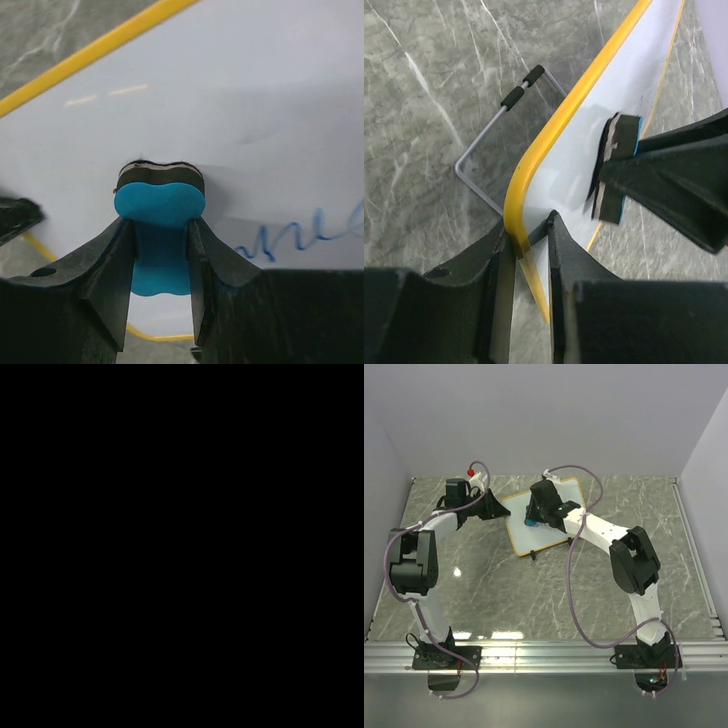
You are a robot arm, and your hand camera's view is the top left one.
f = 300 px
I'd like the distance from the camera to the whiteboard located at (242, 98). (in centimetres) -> 11.9
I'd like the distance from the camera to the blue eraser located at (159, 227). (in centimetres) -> 12.4
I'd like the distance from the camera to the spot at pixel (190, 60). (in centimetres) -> 11.1
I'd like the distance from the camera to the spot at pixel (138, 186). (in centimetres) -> 11.8
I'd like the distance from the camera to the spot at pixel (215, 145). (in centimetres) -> 13.1
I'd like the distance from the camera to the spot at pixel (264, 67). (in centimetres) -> 11.1
